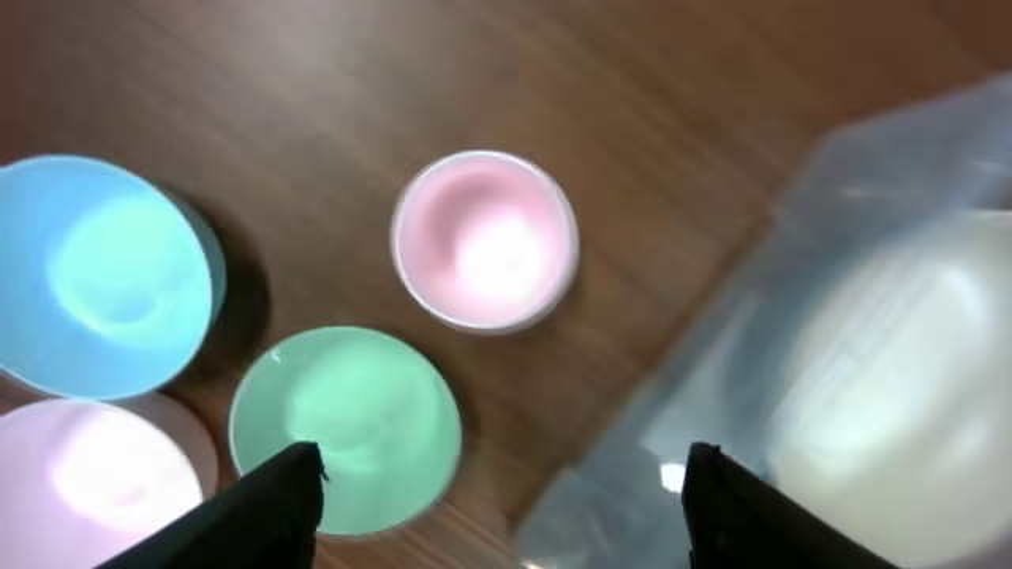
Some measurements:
I'd like the distance from the camera to the light blue bowl seen at (111,250). (Unit: mm) Return JSON.

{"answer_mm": 279}

I'd like the distance from the camera to the pink cup seen at (483,231). (Unit: mm) Return JSON.

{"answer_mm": 297}

I'd like the distance from the camera to the container seen at (342,389). (Unit: mm) Return JSON.

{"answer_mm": 307}

Determine the physical width of the pink cup seen at (483,231). (Unit: mm) Return JSON.

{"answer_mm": 78}

